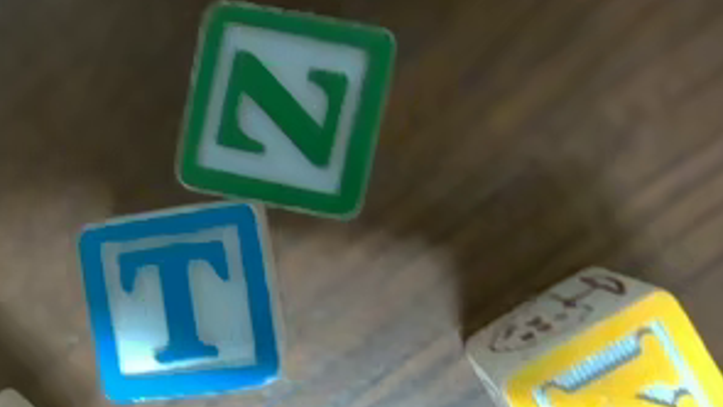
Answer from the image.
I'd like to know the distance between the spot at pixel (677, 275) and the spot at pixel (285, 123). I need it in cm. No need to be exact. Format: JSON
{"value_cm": 8}
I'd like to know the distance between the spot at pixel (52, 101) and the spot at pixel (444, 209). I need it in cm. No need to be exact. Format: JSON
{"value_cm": 8}
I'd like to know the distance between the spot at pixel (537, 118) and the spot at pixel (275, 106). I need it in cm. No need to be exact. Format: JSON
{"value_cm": 6}
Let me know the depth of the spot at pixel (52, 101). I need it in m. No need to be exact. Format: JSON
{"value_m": 0.15}
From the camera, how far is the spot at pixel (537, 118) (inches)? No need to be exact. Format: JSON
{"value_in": 6}
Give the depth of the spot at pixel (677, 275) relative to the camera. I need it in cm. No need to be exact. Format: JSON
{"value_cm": 16}
